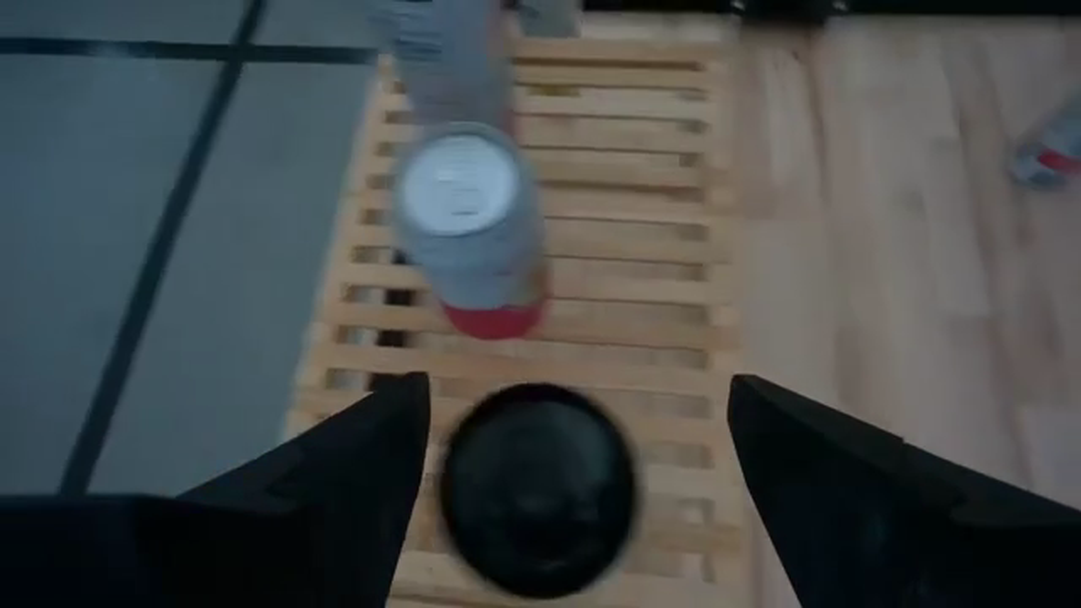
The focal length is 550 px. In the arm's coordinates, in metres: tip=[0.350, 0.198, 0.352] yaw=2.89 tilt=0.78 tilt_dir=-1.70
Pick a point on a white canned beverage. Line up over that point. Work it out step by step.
White canned beverage: at (441, 34)
Where the gripper would land: (600, 439)
Gap right in the picture ≈ -0.058 m
Gap up in the picture ≈ 0.167 m
Picture right, in the arm's axes = (cos(yaw), sin(yaw)) = (cos(2.89), sin(2.89)) = (-0.969, 0.249)
Picture up, in the arm's axes = (-sin(yaw), cos(yaw)) = (-0.249, -0.969)
Move = gap right * picture right + gap up * picture up = -0.058 * (-0.969, 0.249) + 0.167 * (-0.249, -0.969) = (0.015, -0.176) m
Goal = tip + move = (0.350, 0.198) + (0.015, -0.176) = (0.365, 0.022) m
Distance to move = sqrt(0.015^2 + (-0.176)^2) = 0.177 m
Already lined up (within 0.02 m)? 0.177 >= 0.02, so no
